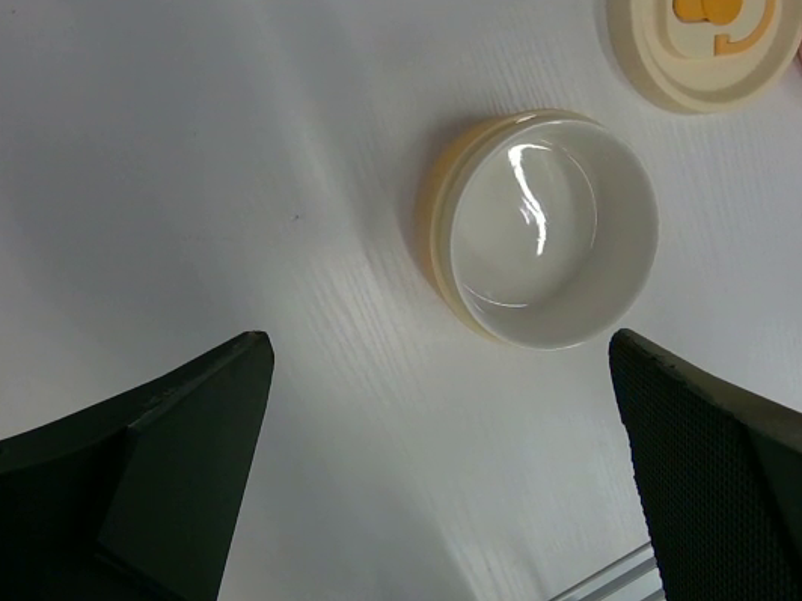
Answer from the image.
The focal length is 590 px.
how much further forward from the fingertips to the empty cream bowl @ (544, 232)
I need it in cm. Tell me briefly. 13.8cm or so.
Identify whether the empty cream bowl @ (544, 232) is left or right of the gripper in the image. Answer in a sentence. I'm going with right.
